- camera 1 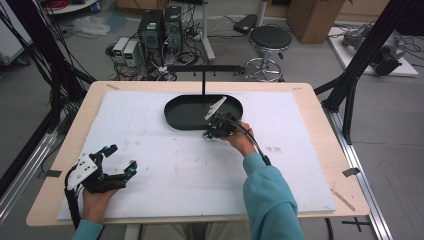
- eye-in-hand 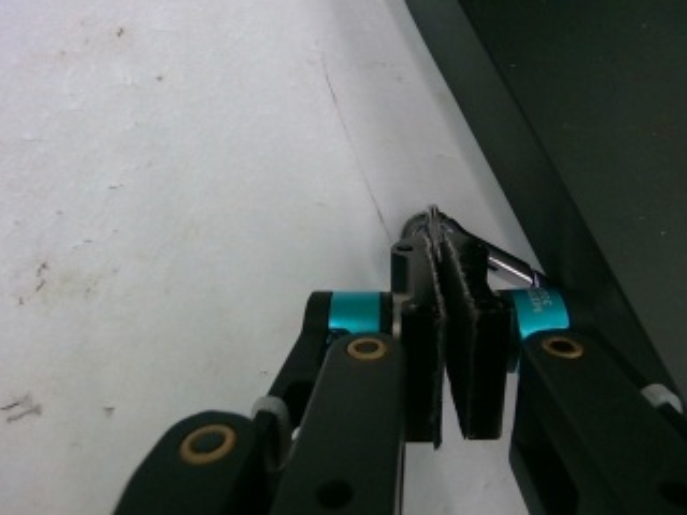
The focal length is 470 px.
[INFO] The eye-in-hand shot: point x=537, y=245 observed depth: 4.6 inches.
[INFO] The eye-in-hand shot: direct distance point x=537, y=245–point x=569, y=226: 0.6 inches.
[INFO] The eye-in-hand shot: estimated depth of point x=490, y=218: 4.9 inches.
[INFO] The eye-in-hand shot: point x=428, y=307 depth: 3.1 inches.
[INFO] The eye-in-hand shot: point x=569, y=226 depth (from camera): 4.0 inches.
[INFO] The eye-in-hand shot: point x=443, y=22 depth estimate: 4.9 inches.
